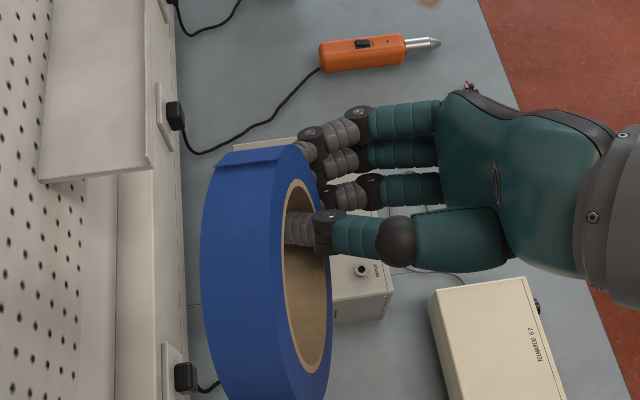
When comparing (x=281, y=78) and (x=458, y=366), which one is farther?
(x=281, y=78)

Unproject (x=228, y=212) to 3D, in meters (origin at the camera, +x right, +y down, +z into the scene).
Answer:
(-0.032, 0.004, 0.193)

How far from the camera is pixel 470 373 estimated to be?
0.754 meters

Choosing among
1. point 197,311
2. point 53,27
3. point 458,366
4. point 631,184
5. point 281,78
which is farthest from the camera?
point 281,78

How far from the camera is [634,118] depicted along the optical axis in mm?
2068

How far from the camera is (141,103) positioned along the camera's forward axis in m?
0.504

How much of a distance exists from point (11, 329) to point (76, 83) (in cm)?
23.5

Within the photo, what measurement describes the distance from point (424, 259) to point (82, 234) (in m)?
0.432

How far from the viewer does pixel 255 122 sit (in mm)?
1047

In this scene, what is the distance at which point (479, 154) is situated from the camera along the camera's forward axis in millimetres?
237

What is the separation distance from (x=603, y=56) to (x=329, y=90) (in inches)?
64.05

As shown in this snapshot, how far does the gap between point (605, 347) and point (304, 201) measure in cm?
77.9

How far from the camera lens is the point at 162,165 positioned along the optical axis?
2.795 feet

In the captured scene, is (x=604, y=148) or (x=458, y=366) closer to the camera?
(x=604, y=148)

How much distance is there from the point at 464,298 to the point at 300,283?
58.0cm

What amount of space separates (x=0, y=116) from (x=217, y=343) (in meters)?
0.335

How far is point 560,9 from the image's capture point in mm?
2321

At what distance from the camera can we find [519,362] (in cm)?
76.0

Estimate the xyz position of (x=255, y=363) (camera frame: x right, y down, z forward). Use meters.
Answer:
(-0.022, 0.056, 0.188)

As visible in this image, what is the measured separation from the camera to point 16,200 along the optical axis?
0.429m

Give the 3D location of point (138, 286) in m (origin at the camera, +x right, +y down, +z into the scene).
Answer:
(-0.233, 0.111, 0.704)

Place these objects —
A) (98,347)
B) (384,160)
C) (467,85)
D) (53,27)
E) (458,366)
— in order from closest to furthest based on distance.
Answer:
(384,160) → (53,27) → (98,347) → (458,366) → (467,85)

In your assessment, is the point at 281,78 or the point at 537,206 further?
the point at 281,78
